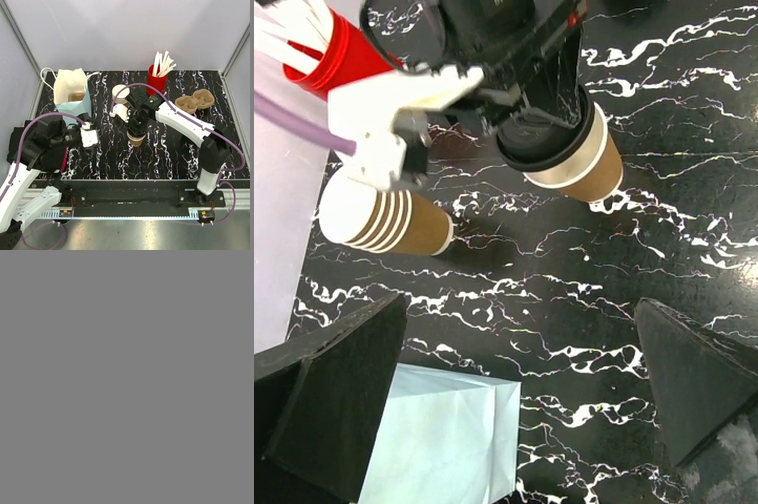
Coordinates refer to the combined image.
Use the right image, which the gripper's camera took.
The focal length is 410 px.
I want to know how far the cup at column 595, row 173 is from the camera. Measure in centimetres. Format: JSON
Answer:
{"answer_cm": 36}
How far from the camera would you say pixel column 313, row 477 is, in centimetres? Format: JSON
Answer:
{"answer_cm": 9}
I want to know how far pixel column 749, row 47 is from the camera. Measure in centimetres. Format: JSON
Answer:
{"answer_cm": 38}
Is it pixel column 442, row 20 or pixel column 323, row 293 that's farther from the camera? Format: JSON
Answer:
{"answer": "pixel column 323, row 293"}
Looking at this photo, what's the depth of pixel column 693, row 452, in centimetres? Format: JSON
Answer:
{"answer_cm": 10}
